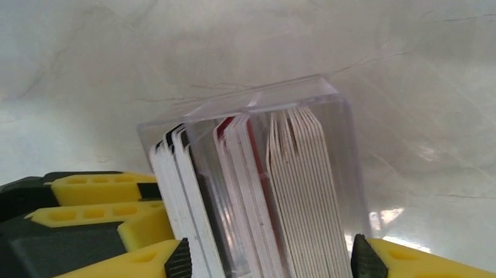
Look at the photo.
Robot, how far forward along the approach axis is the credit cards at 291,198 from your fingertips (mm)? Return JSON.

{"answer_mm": 20}

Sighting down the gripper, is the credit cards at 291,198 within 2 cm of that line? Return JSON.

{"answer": true}

